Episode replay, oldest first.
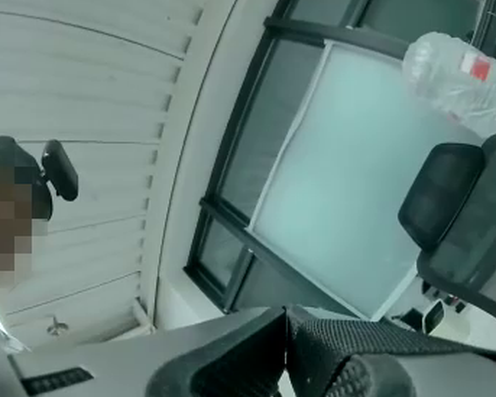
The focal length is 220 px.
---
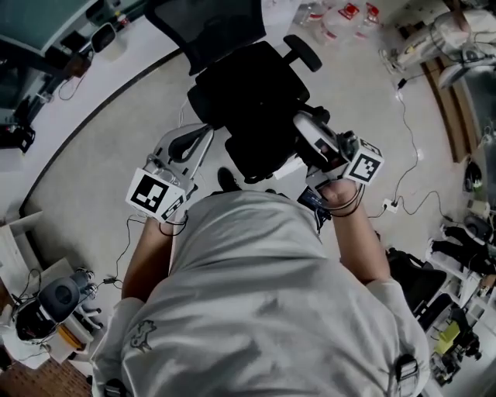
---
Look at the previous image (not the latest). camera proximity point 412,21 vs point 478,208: point 478,208
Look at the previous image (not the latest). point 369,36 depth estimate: 102.3 centimetres
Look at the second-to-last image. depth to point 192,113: 169.0 centimetres
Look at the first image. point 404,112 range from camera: 105.3 centimetres
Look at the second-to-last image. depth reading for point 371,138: 120.1 centimetres
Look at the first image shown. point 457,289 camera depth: 45.1 centimetres
